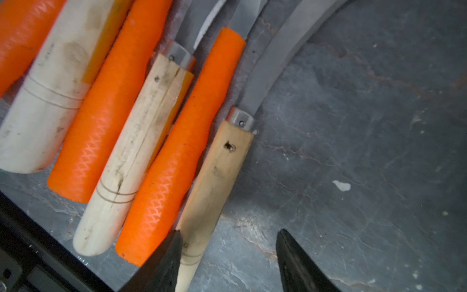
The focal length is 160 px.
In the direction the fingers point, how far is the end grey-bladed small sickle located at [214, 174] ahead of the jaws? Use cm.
1.1 cm
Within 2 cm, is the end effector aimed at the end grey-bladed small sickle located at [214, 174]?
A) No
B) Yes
A)
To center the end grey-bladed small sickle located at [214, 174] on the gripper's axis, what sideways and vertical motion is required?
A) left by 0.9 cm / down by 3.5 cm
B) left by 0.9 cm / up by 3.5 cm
B)
